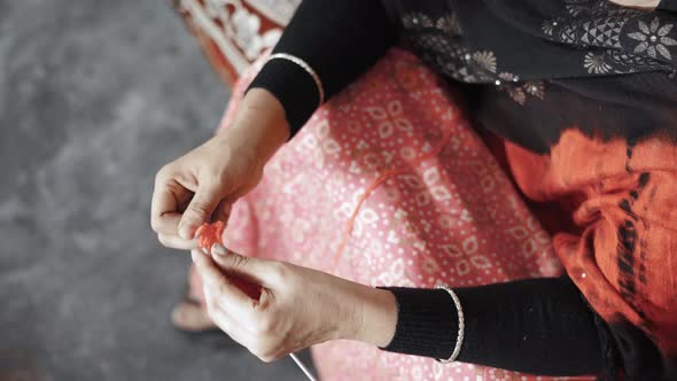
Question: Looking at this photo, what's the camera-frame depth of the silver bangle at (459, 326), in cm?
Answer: ~81 cm

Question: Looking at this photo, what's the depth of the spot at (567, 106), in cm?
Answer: ~84 cm

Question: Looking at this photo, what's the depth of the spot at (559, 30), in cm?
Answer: ~79 cm

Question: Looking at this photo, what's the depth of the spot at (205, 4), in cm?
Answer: ~108 cm

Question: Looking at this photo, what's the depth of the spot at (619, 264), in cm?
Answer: ~79 cm

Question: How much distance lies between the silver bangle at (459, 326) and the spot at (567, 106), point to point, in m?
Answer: ~0.22 m

